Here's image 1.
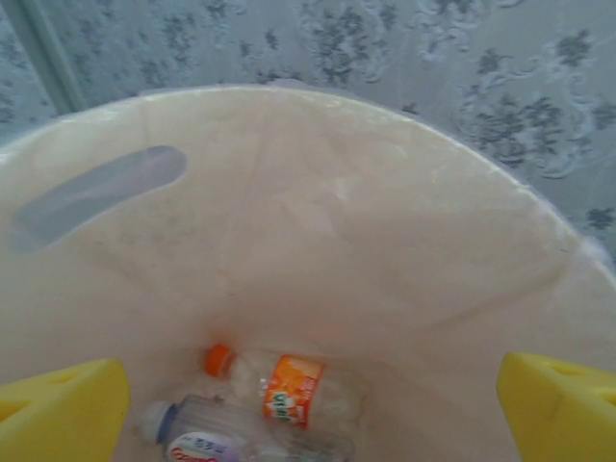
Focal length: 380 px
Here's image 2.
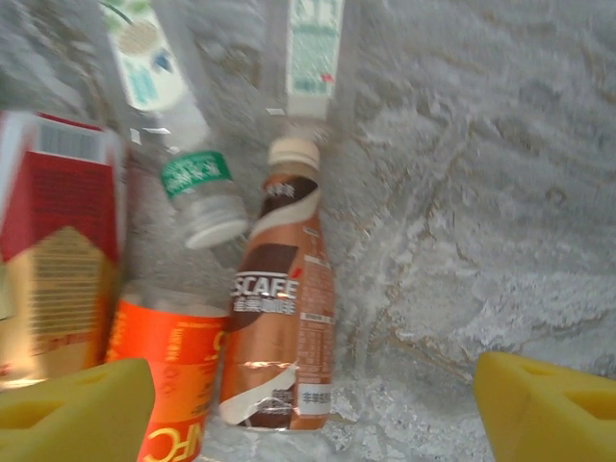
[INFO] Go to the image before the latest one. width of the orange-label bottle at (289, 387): 4.4 centimetres
